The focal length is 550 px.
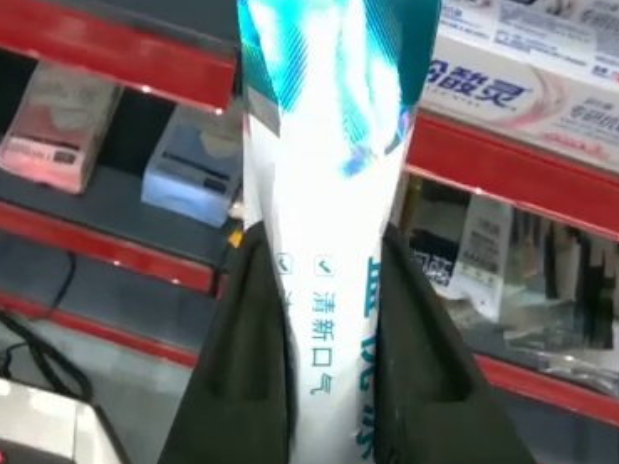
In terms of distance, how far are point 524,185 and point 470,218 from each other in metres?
0.37

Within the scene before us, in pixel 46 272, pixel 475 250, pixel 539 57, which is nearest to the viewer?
pixel 539 57

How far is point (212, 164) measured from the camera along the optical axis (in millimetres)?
735

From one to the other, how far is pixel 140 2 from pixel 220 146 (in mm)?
410

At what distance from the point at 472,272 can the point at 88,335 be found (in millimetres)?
810

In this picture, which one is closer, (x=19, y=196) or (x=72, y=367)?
(x=19, y=196)

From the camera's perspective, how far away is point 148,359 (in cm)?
112.9

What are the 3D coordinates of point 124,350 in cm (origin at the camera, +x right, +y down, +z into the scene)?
(-38.8, 25.0, 112.6)

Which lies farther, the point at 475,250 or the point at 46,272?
the point at 46,272

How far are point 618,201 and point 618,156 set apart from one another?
0.04m

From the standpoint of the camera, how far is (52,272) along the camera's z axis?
1.05 metres

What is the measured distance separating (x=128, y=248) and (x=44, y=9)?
16.96 inches

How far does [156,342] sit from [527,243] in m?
0.68

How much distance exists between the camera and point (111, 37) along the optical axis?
330 millimetres

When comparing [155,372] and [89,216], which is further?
[155,372]

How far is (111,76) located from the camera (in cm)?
34.4

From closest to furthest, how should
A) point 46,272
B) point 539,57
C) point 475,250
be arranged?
point 539,57
point 475,250
point 46,272

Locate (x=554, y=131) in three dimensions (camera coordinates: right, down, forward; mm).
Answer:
(140, -58, 331)

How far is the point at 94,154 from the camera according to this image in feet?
2.41

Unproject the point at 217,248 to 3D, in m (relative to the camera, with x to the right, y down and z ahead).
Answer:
(-0.125, 0.023, 0.738)

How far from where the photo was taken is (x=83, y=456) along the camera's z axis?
861 mm

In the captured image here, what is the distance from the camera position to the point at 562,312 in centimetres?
76.8

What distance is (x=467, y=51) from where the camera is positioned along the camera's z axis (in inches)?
11.61
